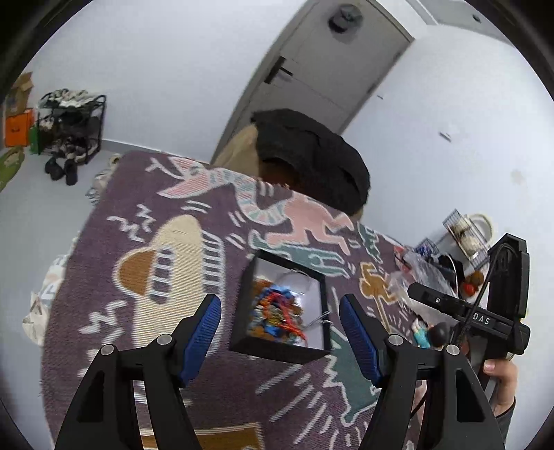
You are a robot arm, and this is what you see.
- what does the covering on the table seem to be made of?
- it looks like it's made of woven fabric.
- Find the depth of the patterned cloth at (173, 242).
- 268 millimeters
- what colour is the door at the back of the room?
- grey
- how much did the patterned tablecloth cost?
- can't tell from the photo
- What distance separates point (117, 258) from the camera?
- 205 millimeters
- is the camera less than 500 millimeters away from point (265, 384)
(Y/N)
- Y
